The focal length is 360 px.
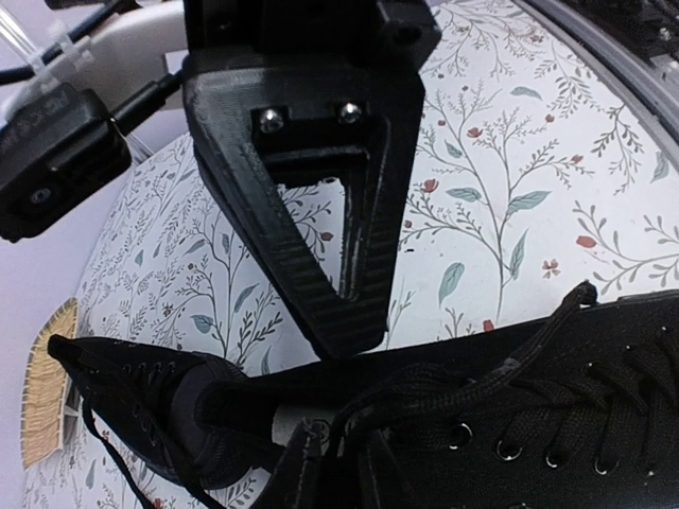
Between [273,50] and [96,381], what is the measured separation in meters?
0.24

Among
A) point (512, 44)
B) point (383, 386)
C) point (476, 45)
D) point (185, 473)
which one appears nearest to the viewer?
point (383, 386)

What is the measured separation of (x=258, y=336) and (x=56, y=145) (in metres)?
0.18

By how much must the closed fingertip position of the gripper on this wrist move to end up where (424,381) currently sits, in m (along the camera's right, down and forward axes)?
(0.030, -0.006, 0.024)

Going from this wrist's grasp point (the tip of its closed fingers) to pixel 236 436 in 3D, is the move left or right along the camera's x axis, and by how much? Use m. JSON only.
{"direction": "left", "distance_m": 0.039}

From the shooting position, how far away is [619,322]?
0.342 feet

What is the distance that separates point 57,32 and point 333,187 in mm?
226

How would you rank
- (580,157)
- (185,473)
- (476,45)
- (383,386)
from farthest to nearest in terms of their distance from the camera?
(476,45) > (580,157) > (185,473) > (383,386)

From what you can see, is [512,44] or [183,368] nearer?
[183,368]

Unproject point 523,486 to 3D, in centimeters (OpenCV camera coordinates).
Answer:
(5.5, 7.0, 8.1)

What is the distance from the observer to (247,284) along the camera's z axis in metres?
0.27

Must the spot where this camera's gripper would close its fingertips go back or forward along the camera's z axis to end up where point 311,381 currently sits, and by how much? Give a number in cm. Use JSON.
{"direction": "forward", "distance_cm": 4.3}

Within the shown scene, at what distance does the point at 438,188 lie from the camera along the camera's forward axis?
0.23 meters

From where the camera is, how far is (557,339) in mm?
110

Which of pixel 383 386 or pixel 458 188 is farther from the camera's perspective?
pixel 458 188

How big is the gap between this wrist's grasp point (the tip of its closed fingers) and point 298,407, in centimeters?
5.1

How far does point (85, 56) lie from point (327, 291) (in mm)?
99

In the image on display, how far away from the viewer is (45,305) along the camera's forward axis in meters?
0.42

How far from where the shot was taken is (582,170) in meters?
0.18

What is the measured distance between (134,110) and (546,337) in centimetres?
15.7

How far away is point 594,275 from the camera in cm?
14.8

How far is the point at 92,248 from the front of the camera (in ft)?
1.74

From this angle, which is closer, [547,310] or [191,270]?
[547,310]

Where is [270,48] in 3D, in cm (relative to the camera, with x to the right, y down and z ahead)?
(-1.7, -5.2, 8.3)

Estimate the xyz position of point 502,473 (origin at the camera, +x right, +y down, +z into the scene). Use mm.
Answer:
(49, 66, 85)

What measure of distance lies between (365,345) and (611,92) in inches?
10.12

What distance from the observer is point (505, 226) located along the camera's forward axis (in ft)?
0.62
